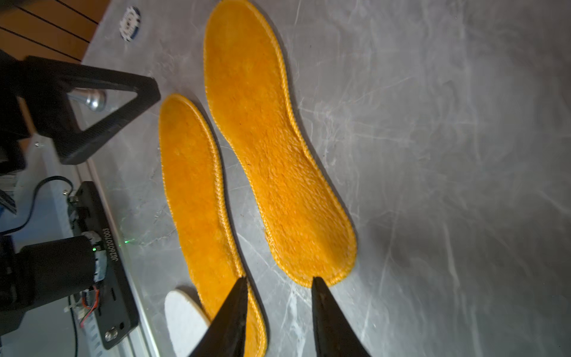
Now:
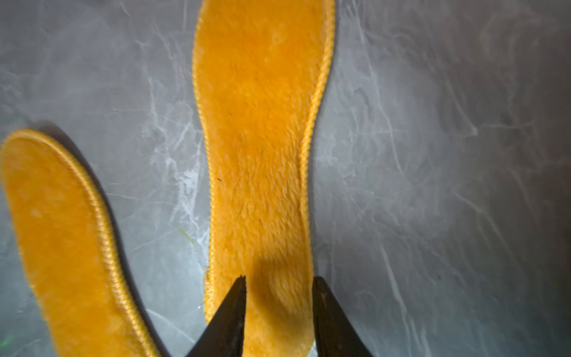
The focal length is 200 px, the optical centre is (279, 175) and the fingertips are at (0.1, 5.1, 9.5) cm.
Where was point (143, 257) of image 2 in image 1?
[240, 195]
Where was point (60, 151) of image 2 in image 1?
[195, 112]
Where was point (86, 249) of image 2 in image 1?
[205, 181]
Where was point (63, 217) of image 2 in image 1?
[192, 157]
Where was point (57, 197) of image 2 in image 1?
[190, 143]
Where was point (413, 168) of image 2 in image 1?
[494, 159]
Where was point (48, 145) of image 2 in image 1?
[189, 106]
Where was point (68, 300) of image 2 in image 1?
[190, 213]
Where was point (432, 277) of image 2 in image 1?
[494, 262]
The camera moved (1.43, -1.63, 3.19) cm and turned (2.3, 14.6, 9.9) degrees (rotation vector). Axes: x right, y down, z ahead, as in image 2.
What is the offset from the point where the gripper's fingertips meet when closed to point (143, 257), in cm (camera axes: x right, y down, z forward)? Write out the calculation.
In image 1: (240, 195)
Lens distortion: small
Without the rotation = (240, 195) rotated by (-2.3, -14.6, -9.9) degrees = (188, 217)
Shift in x = 188 - 143 = 45 px
Pixels from centre = 188 - 279 = -91 px
Depth = (focal length · move right - pixels from centre · move ahead) / shift = (200 · 1.43 - (-91) · 3.19) / 45 = (286 - (-290.29)) / 45 = 576.29 / 45 = 12.8 cm
Right of the camera ≈ -8.7 cm
Down from the camera ≈ 4.9 cm
From the fingertips = (right, down, depth) - fingertips = (-8.7, 4.9, 12.8) - (0.1, 5.1, 9.5) = (-8.8, -0.2, 3.3) cm
Between the fingers? no
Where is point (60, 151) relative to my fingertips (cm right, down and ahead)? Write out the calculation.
In image 1: (195, 112)
Lens distortion: small
Without the rotation = (195, 112) rotated by (-2.3, -14.6, -9.9) degrees = (117, 134)
Shift in x = 117 - 60 = 57 px
Pixels from centre = 117 - 279 = -162 px
Depth = (focal length · move right - pixels from centre · move ahead) / shift = (200 · 1.43 - (-162) · 3.19) / 57 = (286 - (-516.78)) / 57 = 802.78 / 57 = 14.1 cm
Right of the camera ≈ -15.5 cm
Down from the camera ≈ -1.5 cm
From the fingertips = (right, down, depth) - fingertips = (-15.5, -1.5, 14.1) - (0.1, 5.1, 9.5) = (-15.6, -6.6, 4.6) cm
Between the fingers? no
